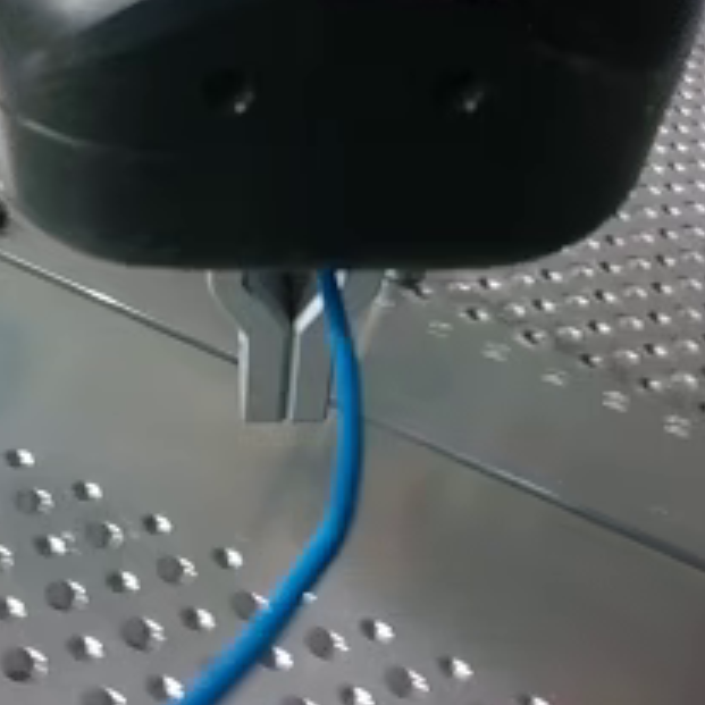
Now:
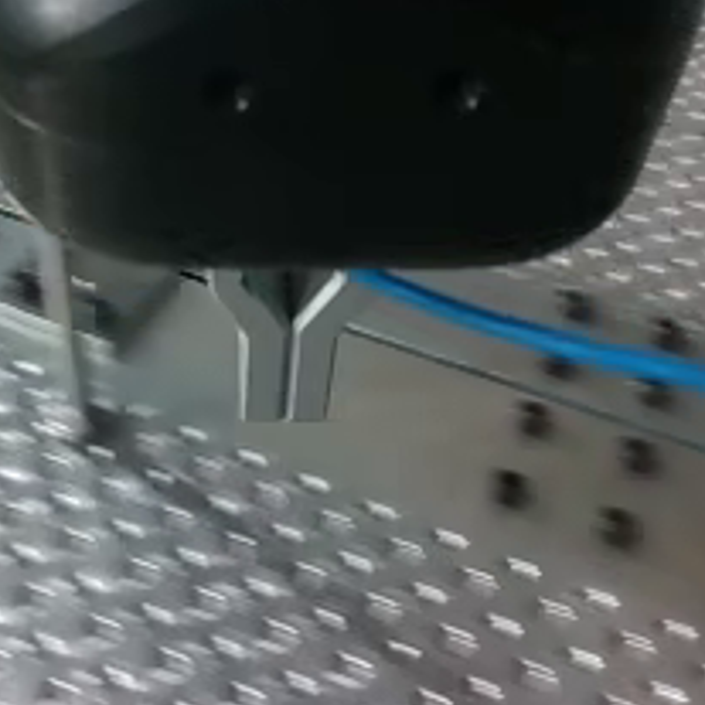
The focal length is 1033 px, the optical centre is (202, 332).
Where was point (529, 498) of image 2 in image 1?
out of view
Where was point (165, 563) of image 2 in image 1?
out of view
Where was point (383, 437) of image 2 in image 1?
out of view
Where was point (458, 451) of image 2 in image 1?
out of view
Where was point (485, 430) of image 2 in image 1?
out of view
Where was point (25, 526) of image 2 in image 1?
out of view
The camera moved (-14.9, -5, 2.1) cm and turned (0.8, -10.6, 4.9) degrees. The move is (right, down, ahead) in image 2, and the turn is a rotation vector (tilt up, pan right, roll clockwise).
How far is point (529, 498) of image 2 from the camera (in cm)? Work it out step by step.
In image 1: out of view, so can't triangulate
Estimated depth ≈ 29.8 cm
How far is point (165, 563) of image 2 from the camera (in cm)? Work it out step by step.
In image 1: out of view, so can't triangulate
Estimated depth ≈ 28.1 cm
